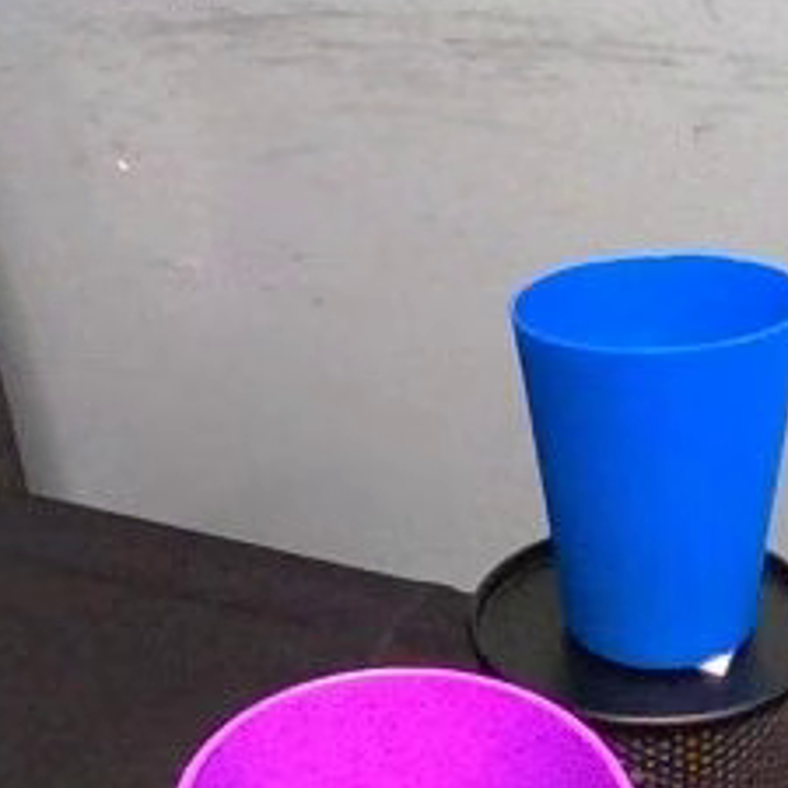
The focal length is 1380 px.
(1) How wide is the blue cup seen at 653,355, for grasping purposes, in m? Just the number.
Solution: 0.050
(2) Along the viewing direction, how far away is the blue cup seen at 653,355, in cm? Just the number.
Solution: 27.3
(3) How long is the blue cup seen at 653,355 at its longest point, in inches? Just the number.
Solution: 3.8
